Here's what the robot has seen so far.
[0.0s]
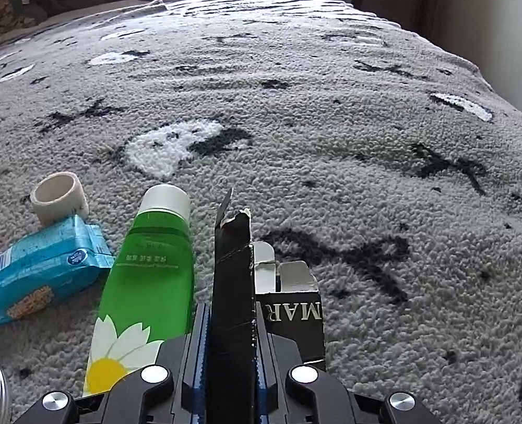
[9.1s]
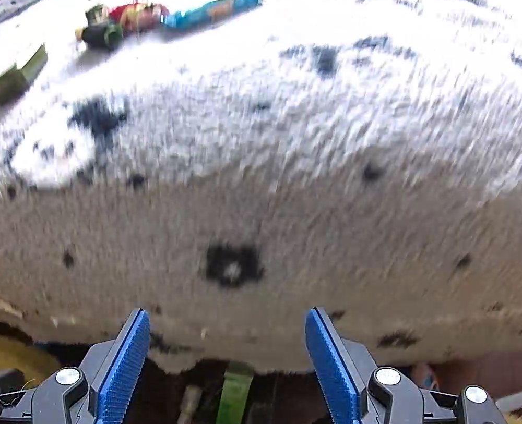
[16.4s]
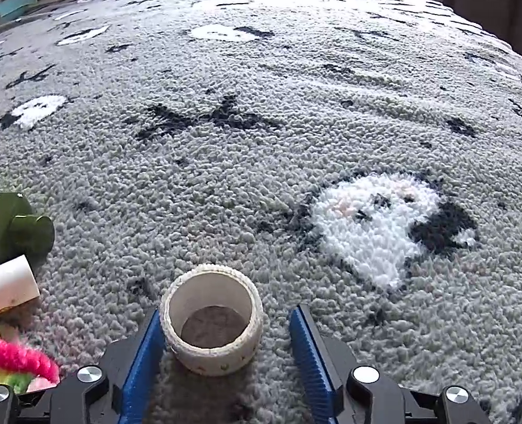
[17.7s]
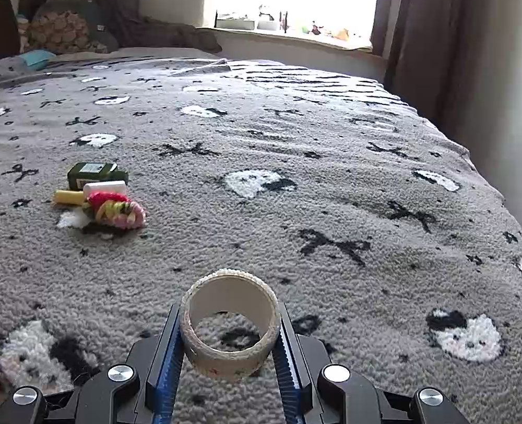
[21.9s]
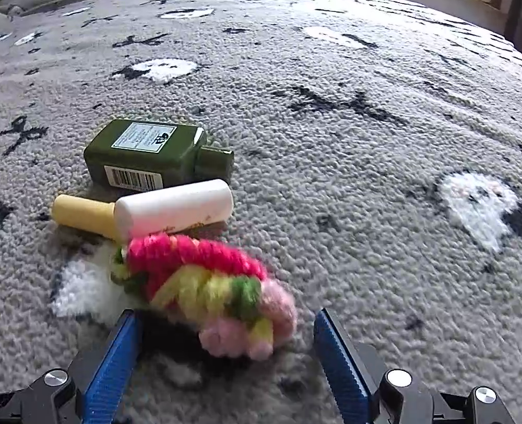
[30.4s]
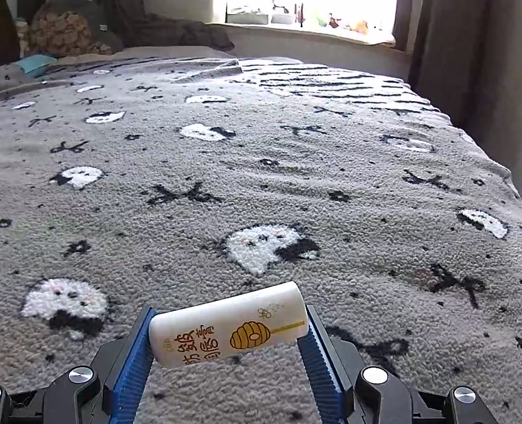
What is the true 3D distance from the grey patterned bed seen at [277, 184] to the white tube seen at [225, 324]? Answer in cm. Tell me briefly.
Around 34.7 cm.
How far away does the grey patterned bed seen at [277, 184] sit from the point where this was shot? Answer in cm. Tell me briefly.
That's 43.2 cm.
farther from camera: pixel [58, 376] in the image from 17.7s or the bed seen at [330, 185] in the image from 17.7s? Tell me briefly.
Farther: the bed seen at [330, 185] in the image from 17.7s
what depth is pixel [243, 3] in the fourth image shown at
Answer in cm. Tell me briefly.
Depth: 192.1 cm.
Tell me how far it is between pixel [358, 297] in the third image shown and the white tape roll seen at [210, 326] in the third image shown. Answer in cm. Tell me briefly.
That's roughly 6.1 cm.
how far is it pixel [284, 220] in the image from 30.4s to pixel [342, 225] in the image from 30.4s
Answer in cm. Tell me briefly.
Around 7.0 cm.
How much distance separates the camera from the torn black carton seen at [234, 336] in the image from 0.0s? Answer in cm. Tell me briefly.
9.4 cm.
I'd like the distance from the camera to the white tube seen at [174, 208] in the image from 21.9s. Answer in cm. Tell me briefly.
Around 13.1 cm.
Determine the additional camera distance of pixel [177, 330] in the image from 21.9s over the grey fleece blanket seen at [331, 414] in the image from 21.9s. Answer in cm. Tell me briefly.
Approximately 2.0 cm.
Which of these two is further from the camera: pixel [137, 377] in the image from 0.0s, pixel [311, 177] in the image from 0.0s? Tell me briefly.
The farther one is pixel [311, 177] in the image from 0.0s.
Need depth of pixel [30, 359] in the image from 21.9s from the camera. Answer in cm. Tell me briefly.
Depth: 10.1 cm.
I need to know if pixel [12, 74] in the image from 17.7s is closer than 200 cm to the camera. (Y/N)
Y.
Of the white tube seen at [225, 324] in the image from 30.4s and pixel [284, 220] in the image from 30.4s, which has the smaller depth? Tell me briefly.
The white tube seen at [225, 324] in the image from 30.4s is closer to the camera.
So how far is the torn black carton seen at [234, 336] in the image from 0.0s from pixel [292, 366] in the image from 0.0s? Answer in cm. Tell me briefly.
Just about 2.3 cm.
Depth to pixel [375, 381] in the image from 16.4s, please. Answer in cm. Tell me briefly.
It's about 7.2 cm away.
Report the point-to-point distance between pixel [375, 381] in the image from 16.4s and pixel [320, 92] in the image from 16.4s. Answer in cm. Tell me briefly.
It's about 21.2 cm.
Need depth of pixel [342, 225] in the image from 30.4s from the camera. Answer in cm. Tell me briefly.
Looks like 37.4 cm.
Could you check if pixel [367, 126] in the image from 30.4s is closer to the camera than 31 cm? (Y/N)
N.
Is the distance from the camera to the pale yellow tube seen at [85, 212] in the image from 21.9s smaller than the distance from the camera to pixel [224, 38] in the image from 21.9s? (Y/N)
Y.
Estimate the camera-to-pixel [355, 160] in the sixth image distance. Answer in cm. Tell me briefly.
About 51.3 cm.
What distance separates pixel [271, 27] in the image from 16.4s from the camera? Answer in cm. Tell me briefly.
Close to 35.4 cm.
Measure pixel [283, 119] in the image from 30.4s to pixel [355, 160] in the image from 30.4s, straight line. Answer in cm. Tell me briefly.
It's about 18.5 cm.
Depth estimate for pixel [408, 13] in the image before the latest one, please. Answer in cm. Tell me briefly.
I'd estimate 68.0 cm.
